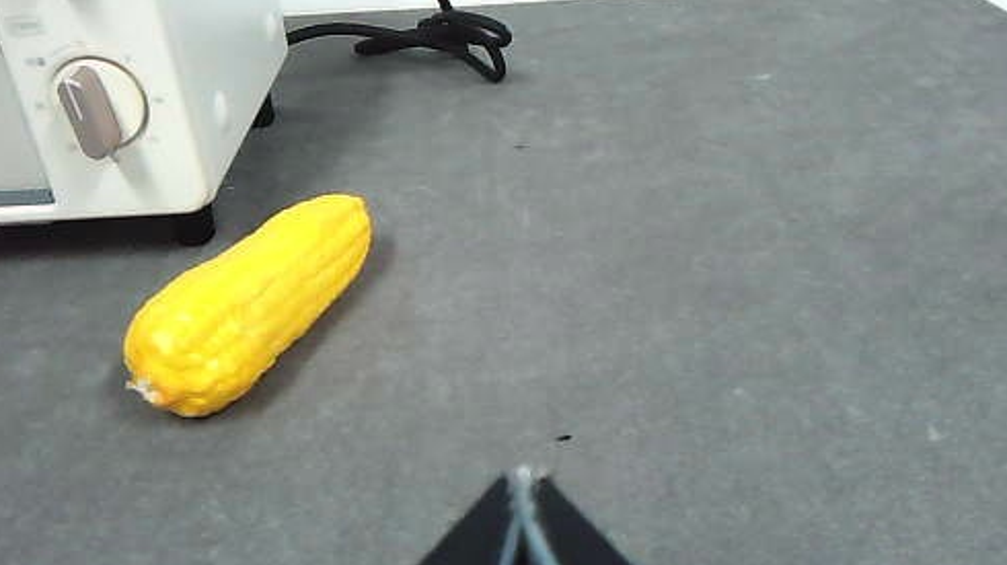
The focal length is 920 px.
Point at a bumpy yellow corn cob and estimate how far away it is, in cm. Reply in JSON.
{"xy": [249, 307], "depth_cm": 32.6}
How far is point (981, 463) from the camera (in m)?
0.30
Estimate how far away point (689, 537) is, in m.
0.28
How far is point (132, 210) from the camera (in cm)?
39.7
